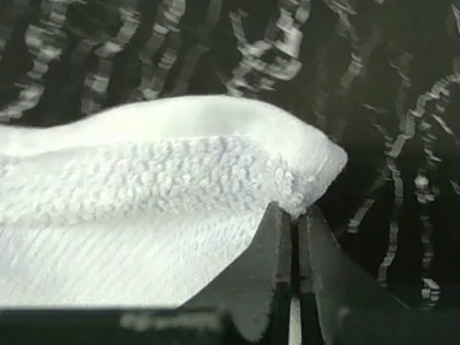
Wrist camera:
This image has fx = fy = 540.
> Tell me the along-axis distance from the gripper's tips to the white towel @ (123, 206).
Approx. 1.2 cm
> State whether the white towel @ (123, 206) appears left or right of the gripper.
Left
